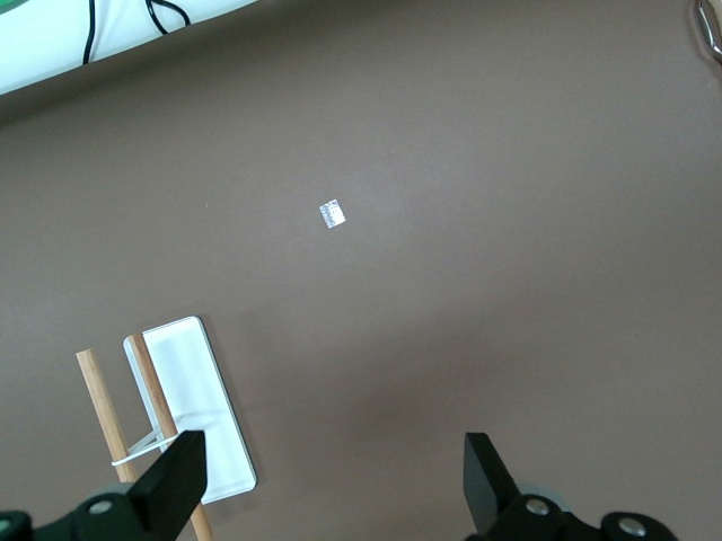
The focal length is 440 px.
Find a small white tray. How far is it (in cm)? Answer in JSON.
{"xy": [178, 346], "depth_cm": 57.1}
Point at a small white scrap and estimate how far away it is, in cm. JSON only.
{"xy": [332, 213], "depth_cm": 55.9}
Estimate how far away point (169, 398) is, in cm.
57.3
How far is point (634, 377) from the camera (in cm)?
54.8
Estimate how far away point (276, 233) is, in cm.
56.4
